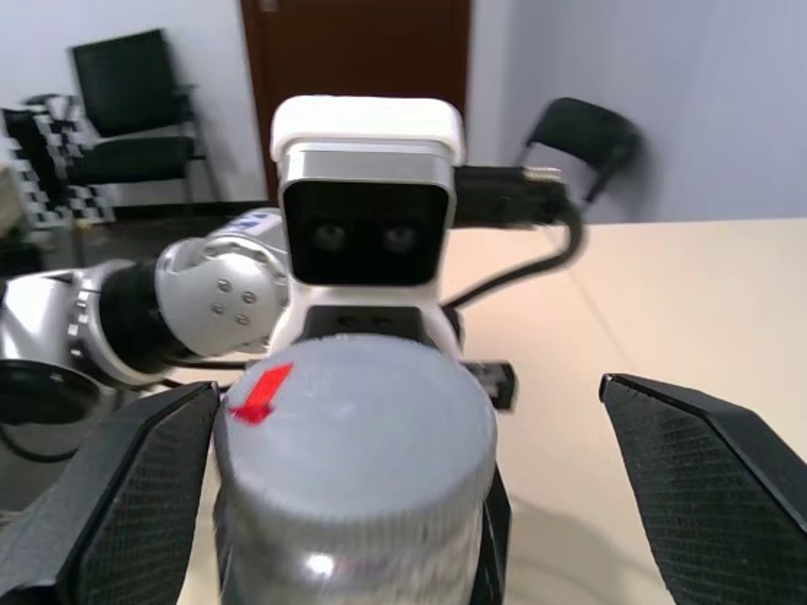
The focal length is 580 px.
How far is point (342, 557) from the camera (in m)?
0.078
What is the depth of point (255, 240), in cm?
23.6
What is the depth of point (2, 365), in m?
0.254
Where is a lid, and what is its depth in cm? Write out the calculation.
Pixel: (368, 449)
Endpoints: (216, 442), (495, 442)
Span in pixels = 495 − 216 = 279 px
Real span ≈ 4.4 cm
Depth = focal length × real span / span in pixels = 580 × 4.4 / 279 = 9.1 cm
